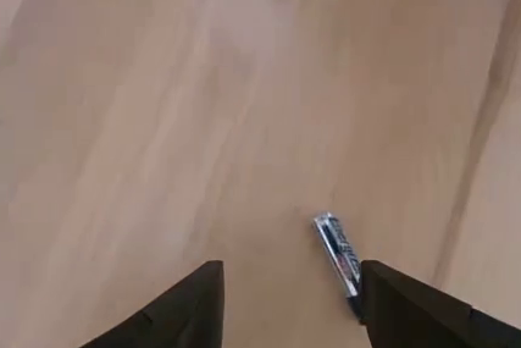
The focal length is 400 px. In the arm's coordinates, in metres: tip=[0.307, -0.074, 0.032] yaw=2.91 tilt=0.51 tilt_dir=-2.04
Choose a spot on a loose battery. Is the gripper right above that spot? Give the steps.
Loose battery: at (339, 254)
Spot straight below the gripper: (270, 278)
Offset right in the image ≈ 0.026 m
Offset up in the image ≈ 0.009 m
Image right, in the arm's axes = (cos(yaw), sin(yaw)) = (cos(2.91), sin(2.91)) = (-0.973, 0.230)
Image up, in the arm's axes = (-sin(yaw), cos(yaw)) = (-0.230, -0.973)
Move = offset right · image right + offset up · image up = 0.026 · (-0.973, 0.230) + 0.009 · (-0.230, -0.973) = (-0.027, -0.003) m
New position = tip + move = (0.307, -0.074) + (-0.027, -0.003) = (0.280, -0.077) m
Length of the move = √((-0.027)² + (-0.003)²) = 0.027 m
Lined up (within 0.02 m)? 0.027 ≥ 0.02, so no
